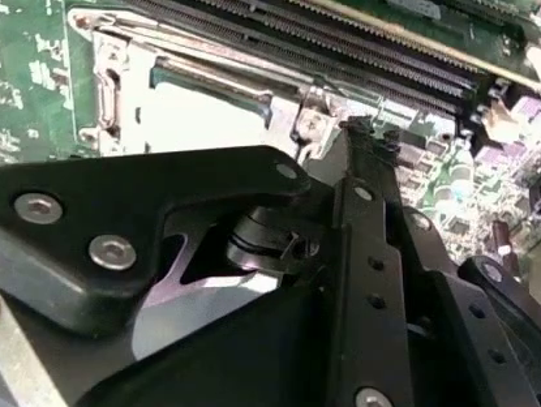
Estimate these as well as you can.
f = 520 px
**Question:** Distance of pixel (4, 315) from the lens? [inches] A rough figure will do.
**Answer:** 3 inches.

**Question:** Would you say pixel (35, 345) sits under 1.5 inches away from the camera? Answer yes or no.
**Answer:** No.

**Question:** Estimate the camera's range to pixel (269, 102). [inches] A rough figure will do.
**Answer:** 7 inches.

